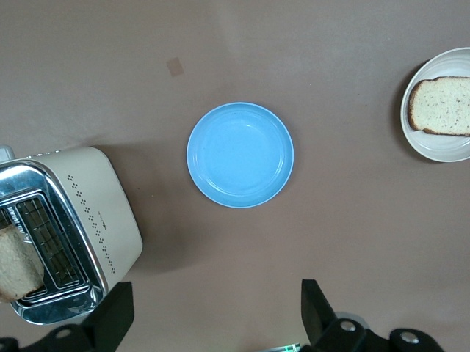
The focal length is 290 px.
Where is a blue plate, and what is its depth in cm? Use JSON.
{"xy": [240, 148], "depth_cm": 54.0}
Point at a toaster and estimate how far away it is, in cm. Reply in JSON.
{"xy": [64, 199], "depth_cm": 38.9}
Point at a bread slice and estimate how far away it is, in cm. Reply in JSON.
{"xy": [439, 100], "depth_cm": 50.9}
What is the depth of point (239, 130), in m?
0.53
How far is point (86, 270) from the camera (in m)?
0.41
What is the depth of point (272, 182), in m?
0.55
